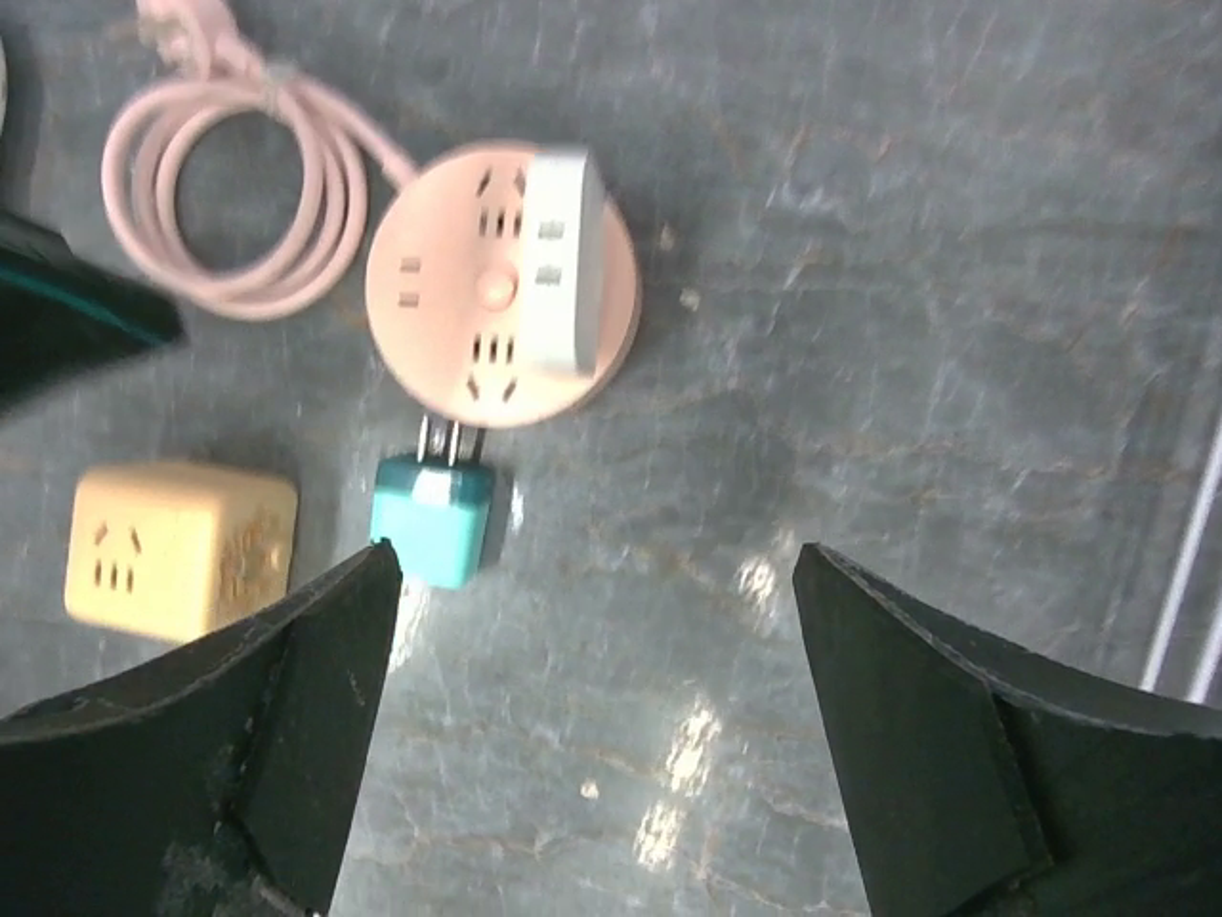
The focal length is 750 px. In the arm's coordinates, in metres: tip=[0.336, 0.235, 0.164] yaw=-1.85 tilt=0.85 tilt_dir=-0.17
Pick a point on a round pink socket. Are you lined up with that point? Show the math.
Round pink socket: pixel (501, 281)
Where the gripper would land if lowered straight down: (648, 504)
Error right in the picture ≈ -0.051 m
Error up in the picture ≈ 0.082 m
Picture right, in the arm's axes = (cos(yaw), sin(yaw)) = (cos(-1.85), sin(-1.85)) = (-0.276, -0.961)
Picture up, in the arm's axes = (-sin(yaw), cos(yaw)) = (0.961, -0.276)
Move = error right × picture right + error up × picture up = -0.051 × (-0.276, -0.961) + 0.082 × (0.961, -0.276) = (0.093, 0.026) m
Goal = tip + move = (0.336, 0.235) + (0.093, 0.026) = (0.429, 0.261) m
Distance to move = √(0.093² + 0.026²) = 0.097 m
Lined up (within 0.02 m)? 0.097 ≥ 0.02, so no
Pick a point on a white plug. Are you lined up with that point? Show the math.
White plug: pixel (556, 264)
Where the gripper would land if lowered straight down: (648, 504)
Error right in the picture ≈ -0.019 m
Error up in the picture ≈ 0.075 m
Picture right, in the arm's axes = (cos(yaw), sin(yaw)) = (cos(-1.85), sin(-1.85)) = (-0.276, -0.961)
Picture up, in the arm's axes = (-sin(yaw), cos(yaw)) = (0.961, -0.276)
Move = error right × picture right + error up × picture up = -0.019 × (-0.276, -0.961) + 0.075 × (0.961, -0.276) = (0.077, -0.002) m
Goal = tip + move = (0.336, 0.235) + (0.077, -0.002) = (0.413, 0.233) m
Distance to move = √(0.077² + (-0.002)²) = 0.077 m
Lined up (within 0.02 m)? 0.077 ≥ 0.02, so no
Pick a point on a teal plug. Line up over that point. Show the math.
Teal plug: pixel (434, 520)
Where the gripper would land if lowered straight down: (648, 504)
Error right in the picture ≈ -0.079 m
Error up in the picture ≈ -0.005 m
Picture right, in the arm's axes = (cos(yaw), sin(yaw)) = (cos(-1.85), sin(-1.85)) = (-0.276, -0.961)
Picture up, in the arm's axes = (-sin(yaw), cos(yaw)) = (0.961, -0.276)
Move = error right × picture right + error up × picture up = -0.079 × (-0.276, -0.961) + (-0.005) × (0.961, -0.276) = (0.017, 0.077) m
Goal = tip + move = (0.336, 0.235) + (0.017, 0.077) = (0.353, 0.312) m
Distance to move = √(0.017² + 0.077²) = 0.079 m
Already lined up (within 0.02 m)? 0.079 ≥ 0.02, so no
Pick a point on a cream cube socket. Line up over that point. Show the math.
Cream cube socket: pixel (176, 549)
Where the gripper would land if lowered straight down: (648, 504)
Error right in the picture ≈ -0.162 m
Error up in the picture ≈ -0.012 m
Picture right, in the arm's axes = (cos(yaw), sin(yaw)) = (cos(-1.85), sin(-1.85)) = (-0.276, -0.961)
Picture up, in the arm's axes = (-sin(yaw), cos(yaw)) = (0.961, -0.276)
Move = error right × picture right + error up × picture up = -0.162 × (-0.276, -0.961) + (-0.012) × (0.961, -0.276) = (0.033, 0.159) m
Goal = tip + move = (0.336, 0.235) + (0.033, 0.159) = (0.369, 0.394) m
Distance to move = √(0.033² + 0.159²) = 0.162 m
Already lined up (within 0.02 m)? 0.162 ≥ 0.02, so no
